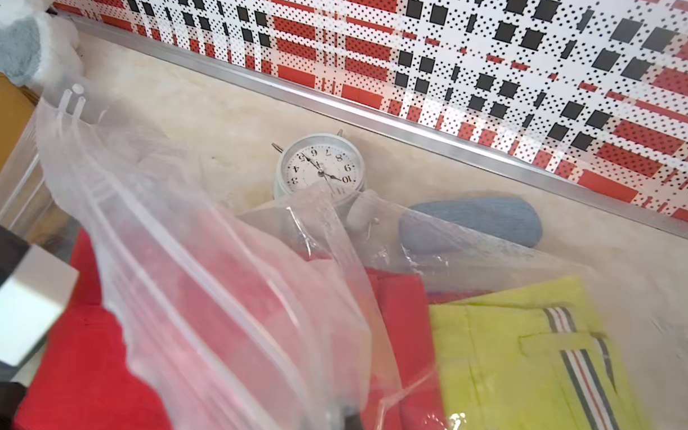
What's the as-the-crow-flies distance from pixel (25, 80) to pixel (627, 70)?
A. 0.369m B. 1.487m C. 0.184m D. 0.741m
D.
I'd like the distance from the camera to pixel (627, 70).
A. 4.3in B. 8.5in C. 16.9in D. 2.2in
C.
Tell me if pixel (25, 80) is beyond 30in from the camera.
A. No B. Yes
A.
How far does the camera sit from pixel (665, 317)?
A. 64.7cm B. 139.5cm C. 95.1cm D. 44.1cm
D.
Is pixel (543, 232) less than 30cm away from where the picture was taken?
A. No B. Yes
A.
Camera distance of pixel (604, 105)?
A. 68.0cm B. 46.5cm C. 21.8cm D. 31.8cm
B.
